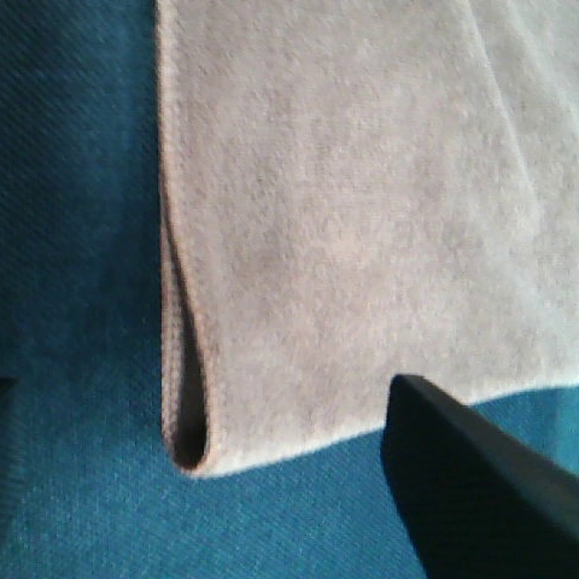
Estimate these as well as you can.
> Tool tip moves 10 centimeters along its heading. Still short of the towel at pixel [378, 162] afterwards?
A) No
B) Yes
A
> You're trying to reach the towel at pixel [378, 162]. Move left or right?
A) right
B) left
A
